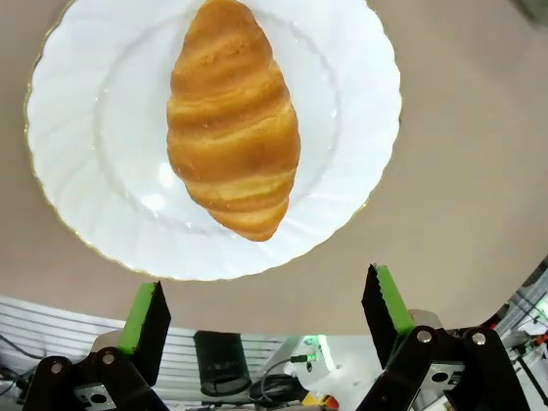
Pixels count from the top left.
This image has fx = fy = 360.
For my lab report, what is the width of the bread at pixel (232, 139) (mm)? It's about 64 mm across.
